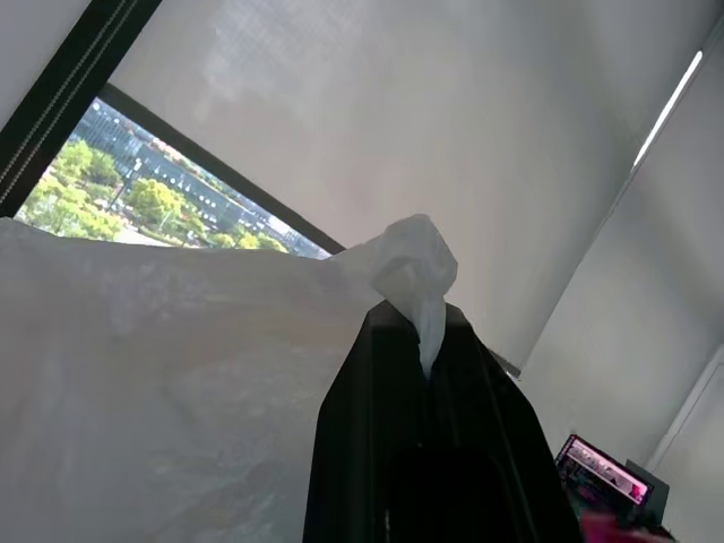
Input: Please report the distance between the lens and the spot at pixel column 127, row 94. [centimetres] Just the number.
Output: 69.6
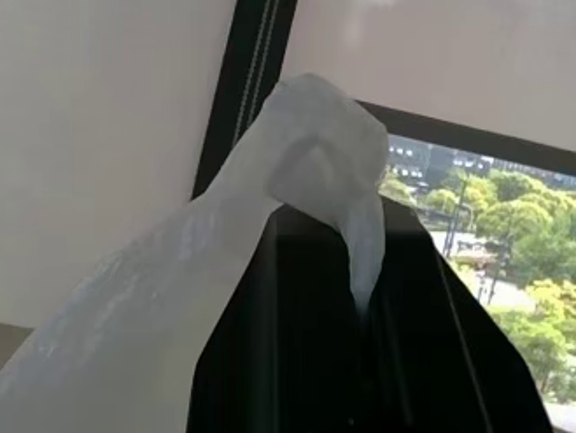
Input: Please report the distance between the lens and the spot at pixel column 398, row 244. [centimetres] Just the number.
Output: 7.4
